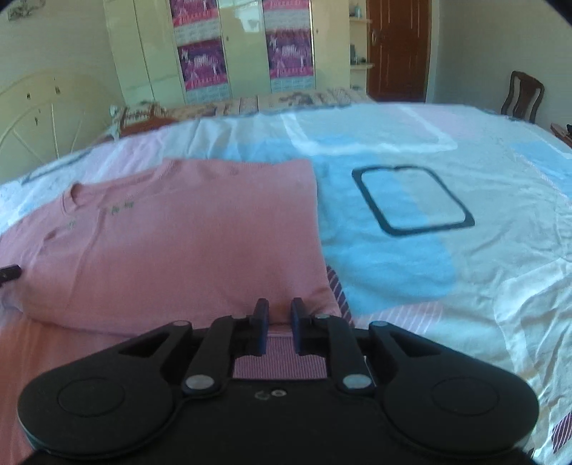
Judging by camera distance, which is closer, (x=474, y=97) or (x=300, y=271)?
(x=300, y=271)

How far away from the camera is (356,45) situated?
2.12 m

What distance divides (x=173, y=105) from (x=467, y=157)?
2449 millimetres

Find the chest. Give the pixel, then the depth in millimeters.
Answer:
(186, 250), 212 millimeters

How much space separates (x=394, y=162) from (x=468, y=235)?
5.17 inches

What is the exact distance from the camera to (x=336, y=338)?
82 millimetres

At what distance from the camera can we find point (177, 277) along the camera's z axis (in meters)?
0.19

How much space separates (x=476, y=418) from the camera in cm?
3.6

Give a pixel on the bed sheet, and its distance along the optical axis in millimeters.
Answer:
(429, 250), 193 millimeters

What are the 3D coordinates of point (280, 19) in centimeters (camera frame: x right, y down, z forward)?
(-0.4, -188.7, 164.7)

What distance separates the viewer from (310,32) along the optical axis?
69.22 inches

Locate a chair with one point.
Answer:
(522, 97)

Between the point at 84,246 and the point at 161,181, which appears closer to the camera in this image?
the point at 84,246

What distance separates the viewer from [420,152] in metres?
0.30

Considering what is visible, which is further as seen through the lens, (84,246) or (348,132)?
(348,132)

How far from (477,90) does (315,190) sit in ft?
9.63

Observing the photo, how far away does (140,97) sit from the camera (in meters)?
1.95

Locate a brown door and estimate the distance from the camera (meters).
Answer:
(397, 47), 2.195 meters

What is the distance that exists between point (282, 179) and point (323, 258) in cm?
11.1

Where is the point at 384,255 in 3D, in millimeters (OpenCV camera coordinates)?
(80, 9, 195)

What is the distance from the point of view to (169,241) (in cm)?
22.2
